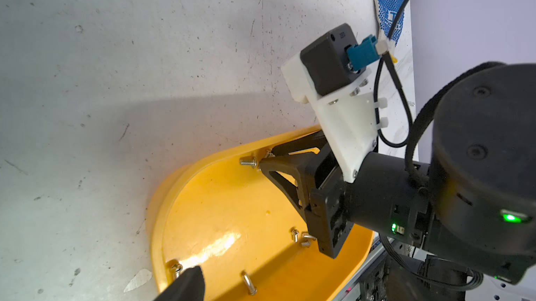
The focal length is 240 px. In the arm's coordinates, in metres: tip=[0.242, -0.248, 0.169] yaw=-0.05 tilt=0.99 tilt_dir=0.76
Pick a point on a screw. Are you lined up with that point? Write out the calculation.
Screw: at (245, 163)
Spot straight below the gripper: (173, 238)
Error right in the picture ≈ 0.060 m
Error up in the picture ≈ 0.062 m
Picture right, in the arm's axes = (cos(yaw), sin(yaw)) = (cos(-0.05), sin(-0.05)) = (0.999, -0.050)
Picture up, in the arm's axes = (-sin(yaw), cos(yaw)) = (0.050, 0.999)
Move = error right × picture right + error up × picture up = 0.060 × (0.999, -0.050) + 0.062 × (0.050, 0.999) = (0.063, 0.059) m
New position = tip + move = (0.242, -0.248) + (0.063, 0.059) = (0.305, -0.189) m
Distance to move = √(0.063² + 0.059²) = 0.086 m
Lined up (within 0.02 m)? 0.086 ≥ 0.02, so no
